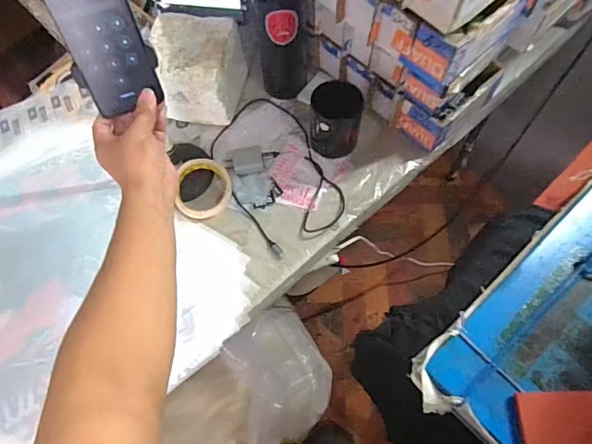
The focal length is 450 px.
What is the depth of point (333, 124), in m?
0.685
